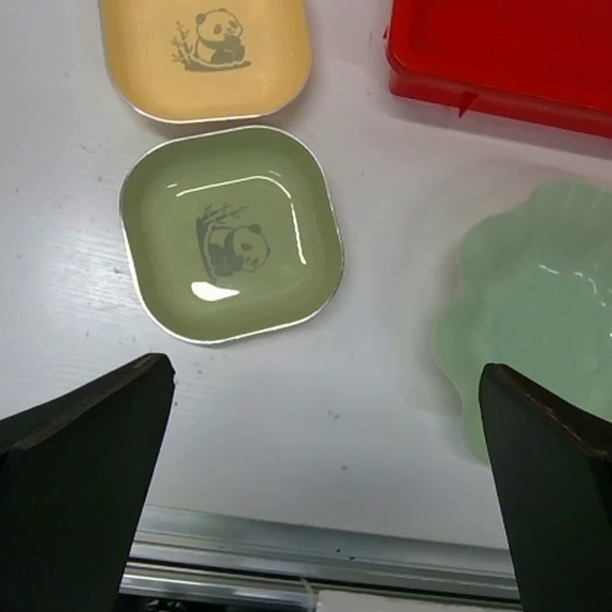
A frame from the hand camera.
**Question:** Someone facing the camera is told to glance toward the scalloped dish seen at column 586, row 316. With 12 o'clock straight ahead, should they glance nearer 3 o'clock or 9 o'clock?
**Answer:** 9 o'clock

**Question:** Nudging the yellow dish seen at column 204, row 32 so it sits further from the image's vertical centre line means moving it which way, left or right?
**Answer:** left

